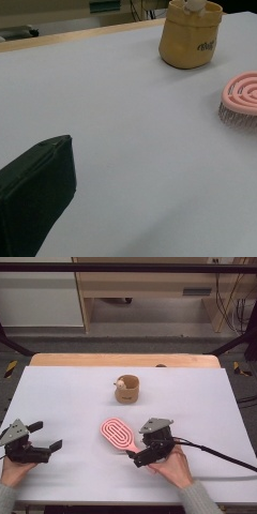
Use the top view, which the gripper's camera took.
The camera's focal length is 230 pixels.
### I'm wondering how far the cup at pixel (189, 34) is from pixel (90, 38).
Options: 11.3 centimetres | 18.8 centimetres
18.8 centimetres

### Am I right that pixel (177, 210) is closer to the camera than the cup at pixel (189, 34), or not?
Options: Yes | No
Yes

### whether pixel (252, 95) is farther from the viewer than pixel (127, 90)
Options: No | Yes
No

